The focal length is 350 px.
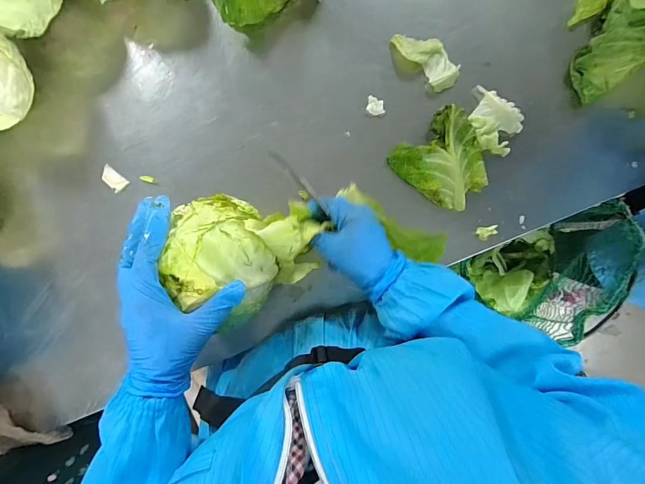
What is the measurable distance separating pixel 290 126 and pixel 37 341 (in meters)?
0.450

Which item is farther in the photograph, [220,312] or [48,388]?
[48,388]

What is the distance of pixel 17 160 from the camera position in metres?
0.461

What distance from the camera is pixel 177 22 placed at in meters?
0.449

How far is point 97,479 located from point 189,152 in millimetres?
353

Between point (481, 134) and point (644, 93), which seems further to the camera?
point (644, 93)

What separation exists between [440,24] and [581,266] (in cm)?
53.0

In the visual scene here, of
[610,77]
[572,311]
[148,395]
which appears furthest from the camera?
[572,311]

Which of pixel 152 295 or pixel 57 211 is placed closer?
pixel 152 295

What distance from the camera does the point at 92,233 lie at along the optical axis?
1.525 feet

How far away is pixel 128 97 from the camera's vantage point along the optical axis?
1.479 feet

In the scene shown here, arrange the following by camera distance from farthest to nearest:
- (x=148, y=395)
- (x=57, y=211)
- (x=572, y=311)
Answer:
(x=572, y=311)
(x=57, y=211)
(x=148, y=395)

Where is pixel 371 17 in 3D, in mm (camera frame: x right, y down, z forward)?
(62, -282, 436)

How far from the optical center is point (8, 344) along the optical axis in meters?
0.481

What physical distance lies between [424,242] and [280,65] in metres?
0.289

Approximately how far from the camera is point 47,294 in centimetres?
46.2

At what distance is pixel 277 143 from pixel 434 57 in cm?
22.3

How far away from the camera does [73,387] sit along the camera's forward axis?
47.3cm

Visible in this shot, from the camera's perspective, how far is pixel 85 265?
1.535 feet

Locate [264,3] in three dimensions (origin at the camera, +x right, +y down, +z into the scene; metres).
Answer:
(-0.071, -0.291, 0.424)

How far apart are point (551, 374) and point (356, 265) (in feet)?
0.634

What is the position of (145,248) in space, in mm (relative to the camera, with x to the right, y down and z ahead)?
(-157, 6, 309)

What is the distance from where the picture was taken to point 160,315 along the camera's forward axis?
0.989ft
